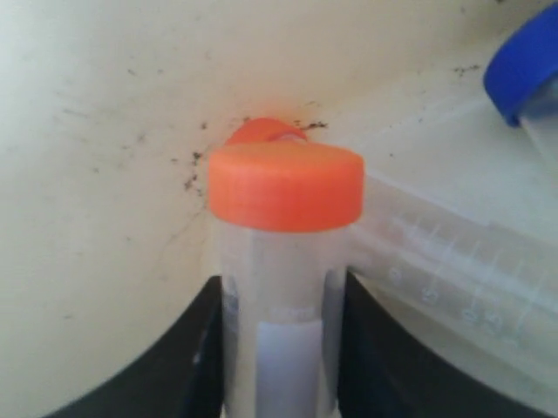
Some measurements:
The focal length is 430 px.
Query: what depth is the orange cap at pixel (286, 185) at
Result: That's 0.078 meters.
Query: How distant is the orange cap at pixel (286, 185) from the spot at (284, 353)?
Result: roughly 0.034 meters
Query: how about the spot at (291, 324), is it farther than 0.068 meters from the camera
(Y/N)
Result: Y
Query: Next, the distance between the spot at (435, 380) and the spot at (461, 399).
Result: roughly 0.006 meters
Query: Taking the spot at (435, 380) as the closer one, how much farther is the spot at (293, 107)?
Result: About 0.087 meters.
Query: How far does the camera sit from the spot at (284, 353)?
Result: The spot at (284, 353) sits about 0.086 meters away.
